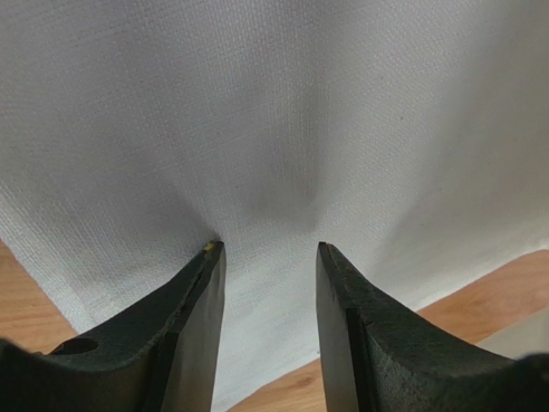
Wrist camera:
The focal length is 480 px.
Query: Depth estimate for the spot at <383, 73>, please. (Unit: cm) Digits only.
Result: 13.0
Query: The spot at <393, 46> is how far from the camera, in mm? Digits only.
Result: 124
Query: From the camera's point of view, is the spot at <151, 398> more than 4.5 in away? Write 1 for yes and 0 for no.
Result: 0
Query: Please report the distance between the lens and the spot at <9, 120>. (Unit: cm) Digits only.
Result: 9.5
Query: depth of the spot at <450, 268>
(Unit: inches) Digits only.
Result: 9.9
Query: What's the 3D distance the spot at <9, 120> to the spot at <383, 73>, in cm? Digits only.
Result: 9.2
